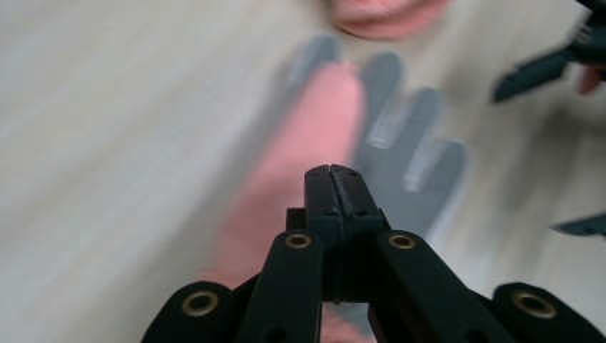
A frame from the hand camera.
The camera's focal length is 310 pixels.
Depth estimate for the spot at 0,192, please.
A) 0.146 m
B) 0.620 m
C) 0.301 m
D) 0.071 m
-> A
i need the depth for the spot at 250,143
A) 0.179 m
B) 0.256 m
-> A
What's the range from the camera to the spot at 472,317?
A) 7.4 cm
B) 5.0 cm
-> B
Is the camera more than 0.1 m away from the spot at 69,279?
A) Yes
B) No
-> A
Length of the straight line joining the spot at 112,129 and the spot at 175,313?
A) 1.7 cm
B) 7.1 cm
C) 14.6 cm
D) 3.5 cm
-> C
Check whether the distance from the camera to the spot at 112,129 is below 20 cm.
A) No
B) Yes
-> B
